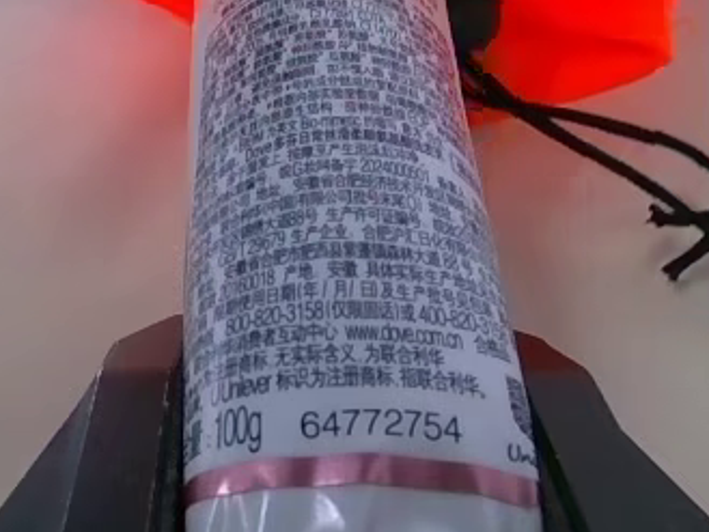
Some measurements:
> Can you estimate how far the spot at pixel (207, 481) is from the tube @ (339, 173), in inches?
roughly 1.1 in
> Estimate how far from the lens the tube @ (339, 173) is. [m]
roughly 0.073 m
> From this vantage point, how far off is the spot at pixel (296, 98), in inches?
roughly 3.1 in
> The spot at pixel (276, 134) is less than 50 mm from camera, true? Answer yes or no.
no
